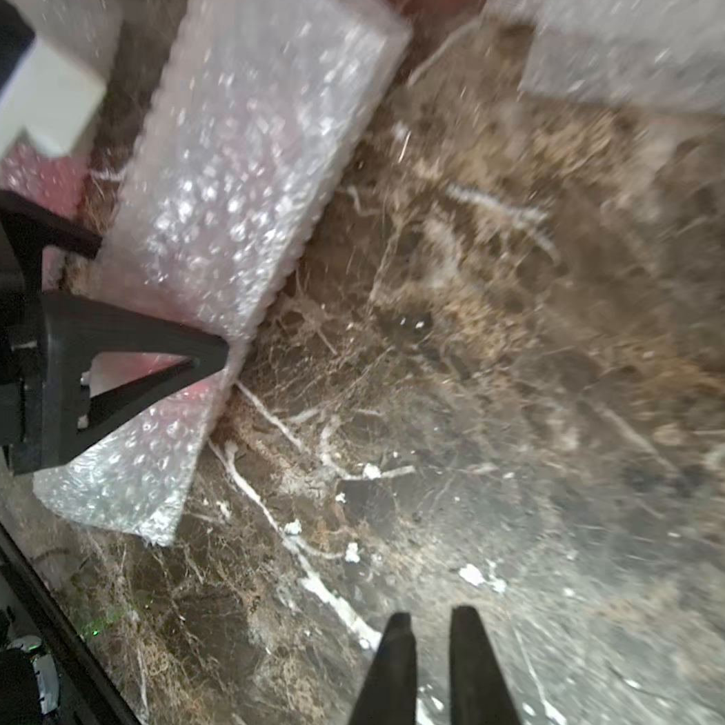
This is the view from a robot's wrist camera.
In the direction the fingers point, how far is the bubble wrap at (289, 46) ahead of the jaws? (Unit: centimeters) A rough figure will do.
15
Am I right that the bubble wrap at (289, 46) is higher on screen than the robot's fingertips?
Yes.
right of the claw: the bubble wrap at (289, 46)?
No.
